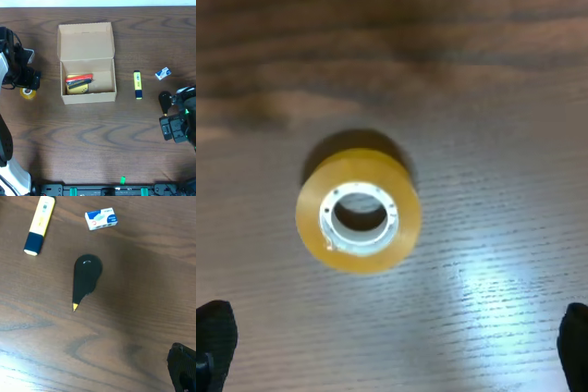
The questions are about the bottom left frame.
Measured at the fingertips, my distance to the dark cap at x=34, y=242 is twenty-four centimetres.
